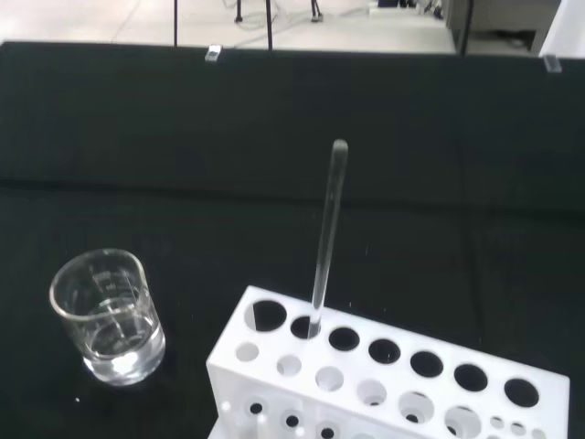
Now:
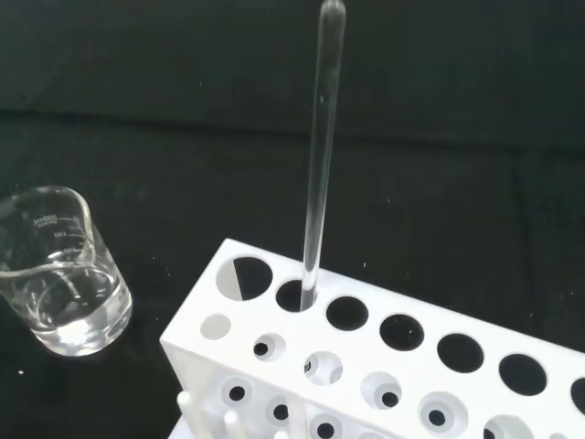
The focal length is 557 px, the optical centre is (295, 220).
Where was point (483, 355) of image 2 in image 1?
[443, 365]
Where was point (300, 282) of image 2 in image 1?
[308, 317]
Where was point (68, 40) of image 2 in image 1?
[87, 119]
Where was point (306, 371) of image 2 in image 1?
[317, 382]
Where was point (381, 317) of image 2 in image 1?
[369, 341]
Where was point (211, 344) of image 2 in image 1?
[245, 365]
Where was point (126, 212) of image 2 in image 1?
[152, 266]
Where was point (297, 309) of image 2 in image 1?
[305, 337]
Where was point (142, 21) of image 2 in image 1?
[150, 101]
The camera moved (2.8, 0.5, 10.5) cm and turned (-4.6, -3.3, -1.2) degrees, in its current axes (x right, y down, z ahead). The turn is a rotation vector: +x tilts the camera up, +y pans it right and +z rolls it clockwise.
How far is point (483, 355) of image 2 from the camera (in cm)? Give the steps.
In image 1: (443, 365)
Lens distortion: small
Without the rotation = (443, 365) rotated by (4.6, 3.3, 1.2) degrees = (472, 324)
Disparity in y = 324 - 355 = -31 px
Pixels from centre = 324 - 220 = 104 px
Depth = (focal length × move down - pixels from centre × move ahead) / disparity = (557 × 0.5 - 104 × 10.5) / (-31) = (278.5 - 1092) / (-31) = -813.5 / (-31) = 26.2 cm
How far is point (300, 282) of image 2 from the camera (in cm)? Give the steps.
In image 1: (308, 317)
Lens distortion: small
Without the rotation = (308, 317) rotated by (4.6, 3.3, 1.2) degrees = (338, 272)
Disparity in x = 338 - 300 = 38 px
Pixels from centre = 338 - 295 = 43 px
Depth = (focal length × move right - pixels from centre × move ahead) / disparity = (557 × 2.8 - 43 × 10.5) / 38 = (1559.6 - 451.5) / 38 = 1108.1 / 38 = 29.2 cm
